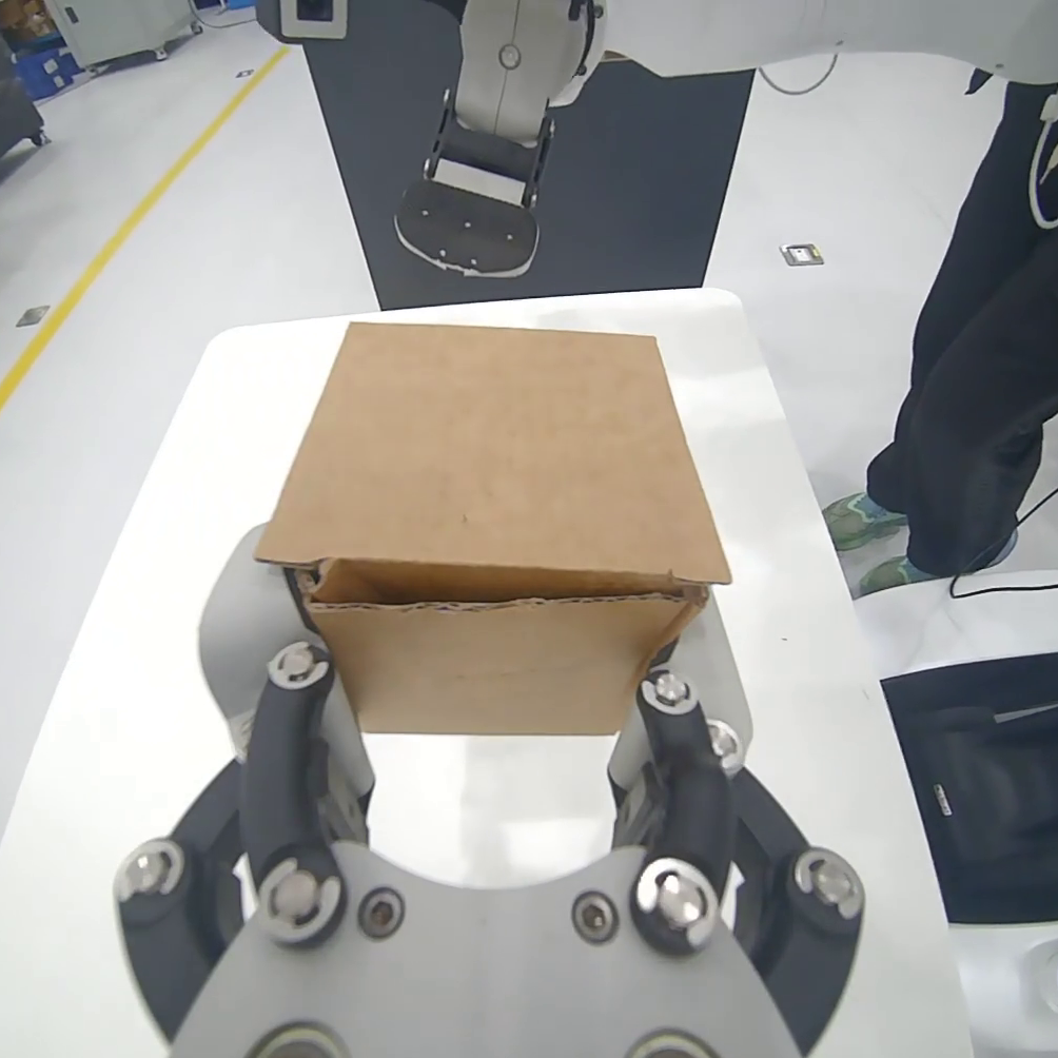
Do you know how wide the carton is?
A. 2.1 in
B. 1.3 in
C. 0.8 in
D. 3.2 in
D.
Quick one: depth of the carton?
A. 2.3 in
B. 1.4 in
C. 3.9 in
C.
